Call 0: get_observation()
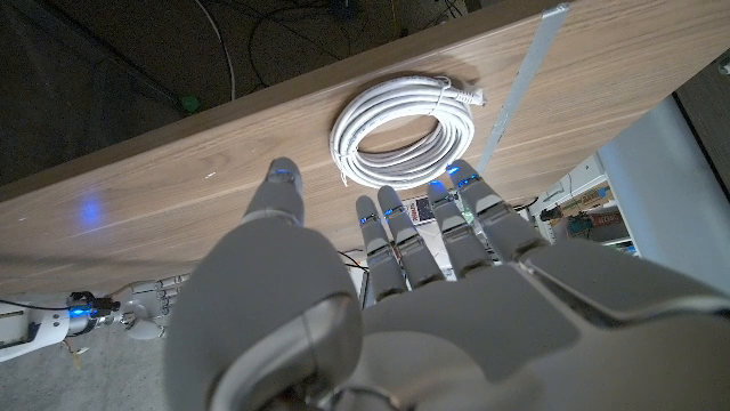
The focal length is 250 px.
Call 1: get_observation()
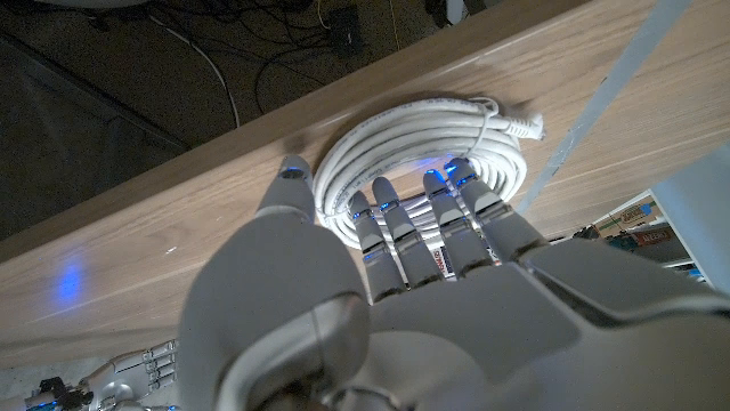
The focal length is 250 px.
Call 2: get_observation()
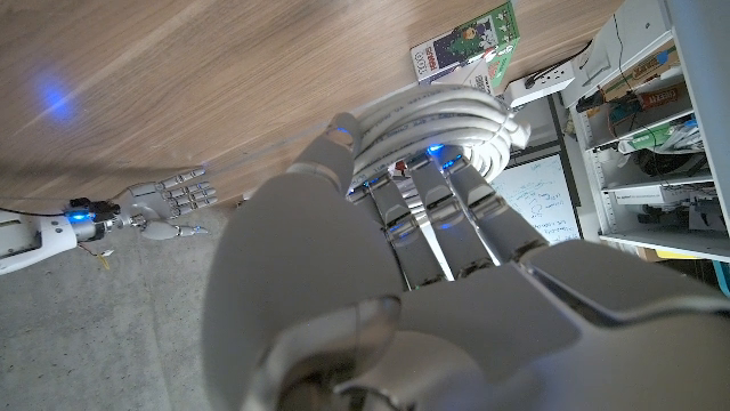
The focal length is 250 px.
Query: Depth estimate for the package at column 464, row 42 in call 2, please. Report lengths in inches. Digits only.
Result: 15.8
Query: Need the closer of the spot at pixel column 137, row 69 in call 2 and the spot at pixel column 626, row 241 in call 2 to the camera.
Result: spot at pixel column 137, row 69 in call 2
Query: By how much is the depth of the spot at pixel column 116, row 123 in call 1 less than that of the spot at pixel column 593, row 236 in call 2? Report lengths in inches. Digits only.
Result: 38.8
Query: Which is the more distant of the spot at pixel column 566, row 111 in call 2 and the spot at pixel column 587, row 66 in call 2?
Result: spot at pixel column 566, row 111 in call 2
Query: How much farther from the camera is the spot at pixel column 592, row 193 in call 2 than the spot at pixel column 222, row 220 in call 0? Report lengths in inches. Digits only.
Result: 58.0
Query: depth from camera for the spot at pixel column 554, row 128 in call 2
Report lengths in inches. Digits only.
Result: 80.2
